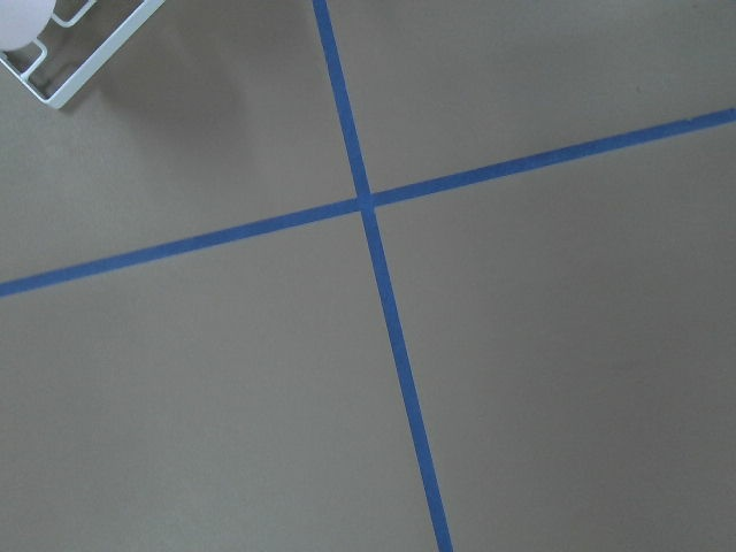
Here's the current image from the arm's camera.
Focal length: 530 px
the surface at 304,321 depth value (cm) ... 38
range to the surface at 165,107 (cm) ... 38
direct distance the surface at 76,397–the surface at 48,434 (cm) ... 3
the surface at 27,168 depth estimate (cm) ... 39
